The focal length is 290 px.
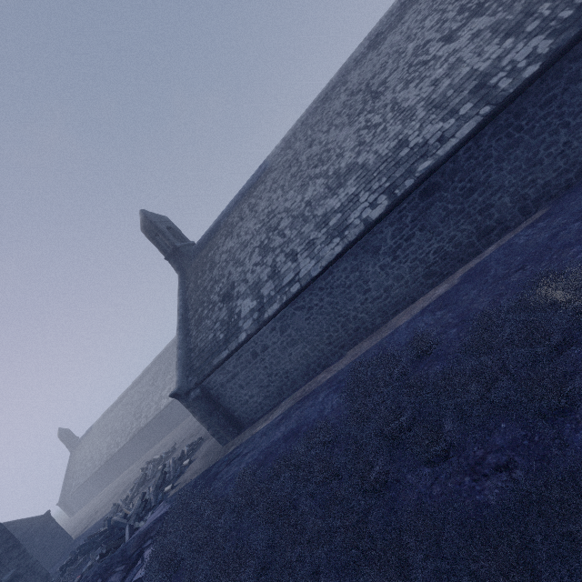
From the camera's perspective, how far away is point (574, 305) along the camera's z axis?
12.4 ft

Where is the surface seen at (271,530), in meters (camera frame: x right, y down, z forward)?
(-0.34, 4.18, 5.08)

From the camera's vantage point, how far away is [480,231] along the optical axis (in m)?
8.48

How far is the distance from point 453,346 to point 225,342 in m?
8.79

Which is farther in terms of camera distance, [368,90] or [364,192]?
[368,90]

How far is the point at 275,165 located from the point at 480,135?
9.58m

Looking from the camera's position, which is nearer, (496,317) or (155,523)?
(496,317)

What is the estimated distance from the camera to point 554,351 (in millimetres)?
3861

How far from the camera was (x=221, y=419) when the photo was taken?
12508 millimetres

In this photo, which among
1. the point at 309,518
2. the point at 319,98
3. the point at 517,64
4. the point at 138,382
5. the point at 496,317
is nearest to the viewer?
the point at 309,518

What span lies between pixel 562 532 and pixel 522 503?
56 cm

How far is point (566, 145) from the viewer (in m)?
7.49

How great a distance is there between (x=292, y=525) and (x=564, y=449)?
3730 mm

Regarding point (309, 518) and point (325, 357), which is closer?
point (309, 518)

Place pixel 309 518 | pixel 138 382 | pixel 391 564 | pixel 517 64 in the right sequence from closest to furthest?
pixel 391 564
pixel 309 518
pixel 517 64
pixel 138 382

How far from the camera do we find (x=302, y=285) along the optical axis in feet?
33.3

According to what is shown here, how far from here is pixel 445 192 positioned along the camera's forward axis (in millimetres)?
8461

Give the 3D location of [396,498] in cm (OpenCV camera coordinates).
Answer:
(145, 287, 402)

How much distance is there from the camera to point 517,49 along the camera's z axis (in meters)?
7.71

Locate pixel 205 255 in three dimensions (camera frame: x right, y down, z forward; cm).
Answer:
(-491, -200, 1662)

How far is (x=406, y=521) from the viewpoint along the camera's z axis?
10.9 ft

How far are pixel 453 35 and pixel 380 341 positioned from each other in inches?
407

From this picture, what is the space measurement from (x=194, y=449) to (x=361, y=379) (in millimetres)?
13866
